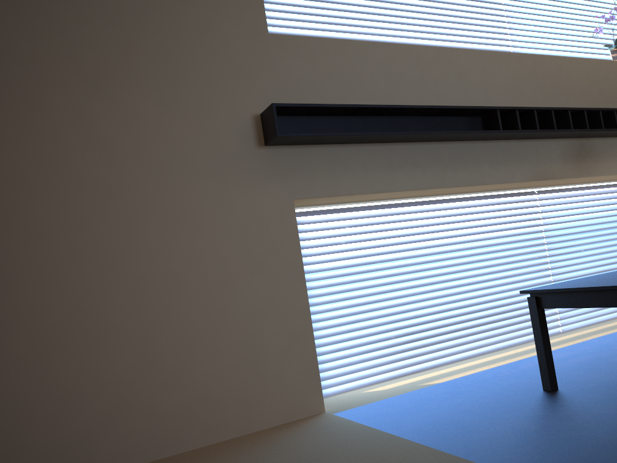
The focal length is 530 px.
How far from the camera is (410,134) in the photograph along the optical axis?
377cm

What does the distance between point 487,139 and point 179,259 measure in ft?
8.85

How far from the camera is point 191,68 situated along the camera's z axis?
3.33m

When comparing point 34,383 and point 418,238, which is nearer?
point 34,383

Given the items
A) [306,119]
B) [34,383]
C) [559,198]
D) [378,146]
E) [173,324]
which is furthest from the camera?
[559,198]

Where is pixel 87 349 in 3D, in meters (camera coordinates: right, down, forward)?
(-1.19, 0.56, 2.88)

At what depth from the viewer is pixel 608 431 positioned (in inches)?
93.4

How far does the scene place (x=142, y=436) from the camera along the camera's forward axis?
2.95 meters

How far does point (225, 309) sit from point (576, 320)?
11.9 feet

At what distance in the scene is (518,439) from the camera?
2.44m

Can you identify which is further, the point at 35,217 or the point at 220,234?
the point at 220,234

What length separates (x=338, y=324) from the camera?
3966 mm

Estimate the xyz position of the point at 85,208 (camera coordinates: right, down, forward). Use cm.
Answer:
(-124, -21, 296)

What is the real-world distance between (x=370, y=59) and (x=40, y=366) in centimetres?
297

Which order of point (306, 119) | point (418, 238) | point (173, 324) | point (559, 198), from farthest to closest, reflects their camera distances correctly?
point (559, 198) > point (418, 238) > point (306, 119) > point (173, 324)

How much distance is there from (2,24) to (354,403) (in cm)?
306

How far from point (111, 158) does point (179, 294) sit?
87 centimetres

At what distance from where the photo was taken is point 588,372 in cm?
343

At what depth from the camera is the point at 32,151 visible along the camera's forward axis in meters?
2.87

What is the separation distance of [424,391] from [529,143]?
241cm

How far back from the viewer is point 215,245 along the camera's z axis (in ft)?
10.7

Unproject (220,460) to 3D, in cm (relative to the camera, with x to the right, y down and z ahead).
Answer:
(-46, 112, 278)

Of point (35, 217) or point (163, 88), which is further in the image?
point (163, 88)
